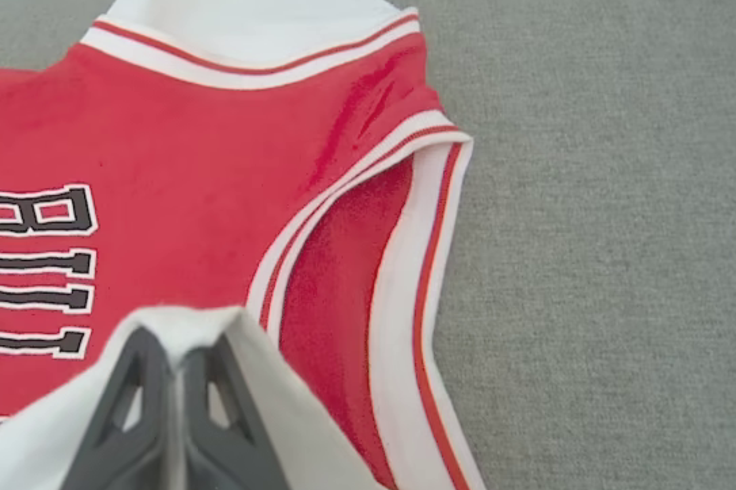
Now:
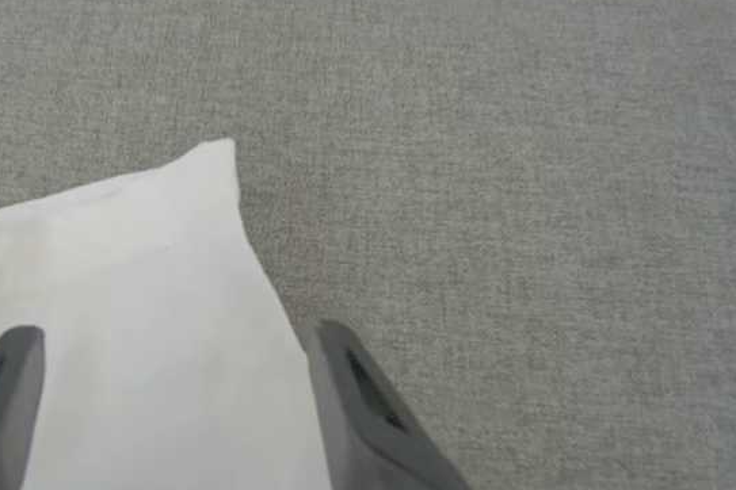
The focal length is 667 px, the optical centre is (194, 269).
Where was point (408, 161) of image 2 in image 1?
[429, 68]
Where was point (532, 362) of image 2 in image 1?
[503, 145]
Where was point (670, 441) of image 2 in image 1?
[586, 173]
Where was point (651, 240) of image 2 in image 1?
[575, 87]
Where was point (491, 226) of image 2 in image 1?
[478, 90]
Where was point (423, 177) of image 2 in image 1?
[438, 74]
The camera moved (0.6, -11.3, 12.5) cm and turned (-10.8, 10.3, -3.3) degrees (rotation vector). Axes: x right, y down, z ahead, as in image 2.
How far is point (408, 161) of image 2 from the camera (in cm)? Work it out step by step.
In image 1: (429, 68)
Lens distortion: small
Without the rotation = (429, 68) rotated by (10.8, -10.3, 3.3) degrees = (328, -54)
Parallax in y = -54 − 161 = -215 px
Pixels from centre = -54 − 269 = -323 px
Depth = (focal length × move down − pixels from centre × move ahead) / parallax = (667 × (-11.3) − (-323) × 12.5) / (-215) = (-7537.1 − (-4037.5)) / (-215) = -3499.6 / (-215) = 16.3 cm
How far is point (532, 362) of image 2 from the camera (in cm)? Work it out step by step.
In image 1: (503, 145)
Lens distortion: small
Without the rotation = (503, 145) rotated by (10.8, -10.3, 3.3) degrees = (388, 36)
Parallax in y = 36 − 362 = -326 px
Pixels from centre = 36 − 269 = -233 px
Depth = (focal length × move down − pixels from centre × move ahead) / parallax = (667 × (-11.3) − (-233) × 12.5) / (-326) = (-7537.1 − (-2912.5)) / (-326) = -4624.6 / (-326) = 14.2 cm
